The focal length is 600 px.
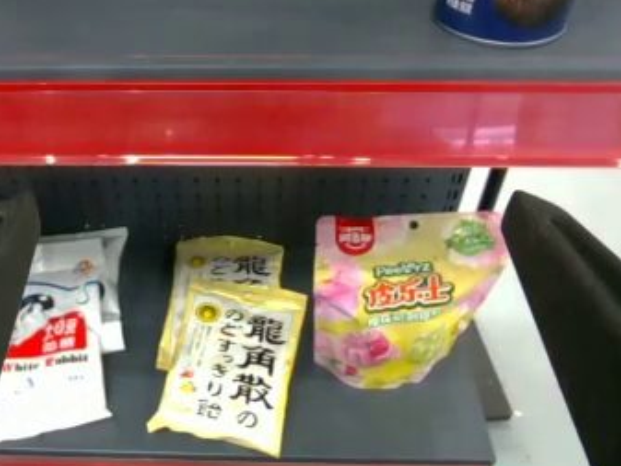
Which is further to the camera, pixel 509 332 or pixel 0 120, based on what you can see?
pixel 509 332

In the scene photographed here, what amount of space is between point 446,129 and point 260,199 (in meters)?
0.490

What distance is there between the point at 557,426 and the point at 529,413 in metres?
0.055

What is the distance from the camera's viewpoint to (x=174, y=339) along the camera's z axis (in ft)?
2.189

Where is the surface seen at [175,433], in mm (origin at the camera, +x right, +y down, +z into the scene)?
(-136, 204, 602)

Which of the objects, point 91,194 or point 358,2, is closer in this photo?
point 358,2

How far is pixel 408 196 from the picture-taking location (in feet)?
2.626

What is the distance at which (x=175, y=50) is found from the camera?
299 mm

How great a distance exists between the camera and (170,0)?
348 millimetres

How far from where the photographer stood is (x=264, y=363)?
0.652 meters

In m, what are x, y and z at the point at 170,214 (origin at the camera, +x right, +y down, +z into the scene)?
(-0.183, -0.023, 0.777)

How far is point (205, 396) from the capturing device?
0.612m

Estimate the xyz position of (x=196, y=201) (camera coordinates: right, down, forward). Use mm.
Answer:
(-148, -40, 771)

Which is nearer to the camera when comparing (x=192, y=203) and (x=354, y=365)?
(x=354, y=365)

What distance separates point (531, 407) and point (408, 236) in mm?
935

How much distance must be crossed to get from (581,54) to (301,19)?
141mm

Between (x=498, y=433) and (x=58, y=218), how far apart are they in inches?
38.54

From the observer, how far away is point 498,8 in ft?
1.024

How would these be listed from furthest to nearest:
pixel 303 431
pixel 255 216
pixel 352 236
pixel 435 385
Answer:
pixel 255 216, pixel 435 385, pixel 303 431, pixel 352 236

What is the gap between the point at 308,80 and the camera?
292 mm

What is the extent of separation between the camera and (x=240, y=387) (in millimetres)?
626

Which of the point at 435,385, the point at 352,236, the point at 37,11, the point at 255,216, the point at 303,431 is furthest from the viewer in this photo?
the point at 255,216

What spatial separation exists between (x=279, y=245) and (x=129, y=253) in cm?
19.6
